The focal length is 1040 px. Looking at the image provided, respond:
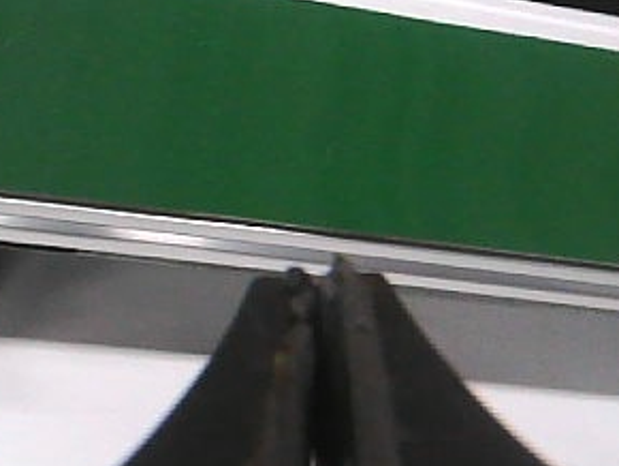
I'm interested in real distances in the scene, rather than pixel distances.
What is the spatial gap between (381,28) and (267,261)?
0.149 meters

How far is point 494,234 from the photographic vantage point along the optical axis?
0.391 meters

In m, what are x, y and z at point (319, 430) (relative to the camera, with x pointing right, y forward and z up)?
(0.001, 0.109, -0.020)

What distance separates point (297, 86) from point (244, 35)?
3.8 centimetres

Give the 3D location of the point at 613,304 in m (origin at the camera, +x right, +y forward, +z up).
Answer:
(0.115, 0.405, -0.027)

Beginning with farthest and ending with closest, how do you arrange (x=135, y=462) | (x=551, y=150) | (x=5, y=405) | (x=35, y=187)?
(x=551, y=150) → (x=5, y=405) → (x=35, y=187) → (x=135, y=462)

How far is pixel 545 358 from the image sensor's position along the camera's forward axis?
45.5 centimetres

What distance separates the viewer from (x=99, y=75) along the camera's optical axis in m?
0.402

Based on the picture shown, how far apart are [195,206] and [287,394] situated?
27.7 centimetres

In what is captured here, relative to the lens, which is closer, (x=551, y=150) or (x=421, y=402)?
(x=421, y=402)

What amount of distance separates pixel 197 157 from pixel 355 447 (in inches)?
11.94

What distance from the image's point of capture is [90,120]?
0.382 m

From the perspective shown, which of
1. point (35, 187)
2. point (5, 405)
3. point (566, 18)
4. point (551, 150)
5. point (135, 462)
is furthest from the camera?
point (566, 18)

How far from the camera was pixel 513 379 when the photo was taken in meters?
0.443

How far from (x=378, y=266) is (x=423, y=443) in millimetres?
302

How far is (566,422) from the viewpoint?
0.432m

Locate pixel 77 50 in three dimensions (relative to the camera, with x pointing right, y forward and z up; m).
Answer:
(-0.092, 0.409, 0.072)

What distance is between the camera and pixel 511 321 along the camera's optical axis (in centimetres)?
46.4

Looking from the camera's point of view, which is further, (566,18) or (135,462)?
(566,18)

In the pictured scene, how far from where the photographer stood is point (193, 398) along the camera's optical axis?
91mm

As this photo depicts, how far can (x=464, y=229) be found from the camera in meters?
0.389

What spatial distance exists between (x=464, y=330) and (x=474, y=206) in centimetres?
7.6

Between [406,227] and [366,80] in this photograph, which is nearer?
[406,227]
